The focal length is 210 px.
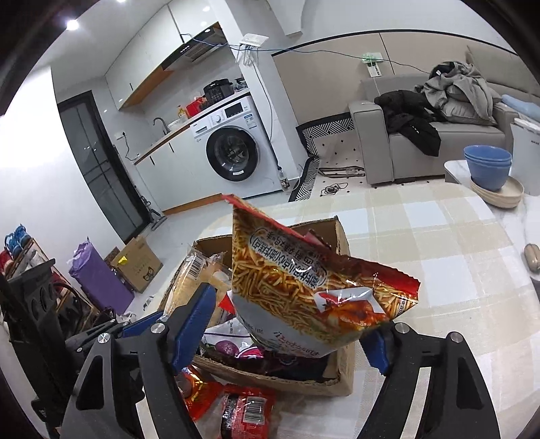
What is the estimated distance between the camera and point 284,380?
0.102 meters

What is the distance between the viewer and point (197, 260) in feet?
0.587

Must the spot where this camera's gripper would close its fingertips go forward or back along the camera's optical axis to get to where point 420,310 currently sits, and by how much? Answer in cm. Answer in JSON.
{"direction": "forward", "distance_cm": 5.2}

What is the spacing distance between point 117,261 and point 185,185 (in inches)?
55.32

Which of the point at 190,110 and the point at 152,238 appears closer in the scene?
the point at 190,110

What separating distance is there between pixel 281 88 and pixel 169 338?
2.246 meters

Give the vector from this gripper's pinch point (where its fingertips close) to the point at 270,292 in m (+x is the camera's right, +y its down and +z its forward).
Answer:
(-0.005, -0.014, -0.051)

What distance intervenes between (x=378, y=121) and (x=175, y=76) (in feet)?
8.278

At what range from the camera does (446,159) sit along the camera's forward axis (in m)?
1.024

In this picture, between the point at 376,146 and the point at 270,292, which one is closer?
the point at 270,292

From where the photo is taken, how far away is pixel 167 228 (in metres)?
2.413

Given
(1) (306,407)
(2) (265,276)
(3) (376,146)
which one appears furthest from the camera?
(3) (376,146)

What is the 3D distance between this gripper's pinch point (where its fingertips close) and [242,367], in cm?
7.4

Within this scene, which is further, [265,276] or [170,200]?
[170,200]

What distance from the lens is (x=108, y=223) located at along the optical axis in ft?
4.315

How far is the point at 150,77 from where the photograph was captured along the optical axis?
1585 millimetres

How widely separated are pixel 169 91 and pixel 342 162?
2.464m

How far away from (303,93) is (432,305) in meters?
2.300

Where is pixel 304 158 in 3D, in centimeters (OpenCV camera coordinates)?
(26.5, -80.7, 212.6)

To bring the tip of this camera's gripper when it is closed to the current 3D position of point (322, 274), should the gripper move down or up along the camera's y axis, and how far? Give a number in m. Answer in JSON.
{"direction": "up", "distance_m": 0.021}

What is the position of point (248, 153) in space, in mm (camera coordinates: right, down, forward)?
(-275, -714, 1736)

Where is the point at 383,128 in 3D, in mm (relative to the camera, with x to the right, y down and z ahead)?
(666, -679, 1087)

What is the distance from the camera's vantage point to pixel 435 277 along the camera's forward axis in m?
0.203

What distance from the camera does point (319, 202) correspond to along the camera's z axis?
0.440 metres

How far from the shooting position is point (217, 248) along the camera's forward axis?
0.899 ft

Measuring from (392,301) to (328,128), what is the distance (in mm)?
2341

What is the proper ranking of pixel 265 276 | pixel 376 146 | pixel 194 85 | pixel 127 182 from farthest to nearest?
pixel 127 182
pixel 194 85
pixel 376 146
pixel 265 276
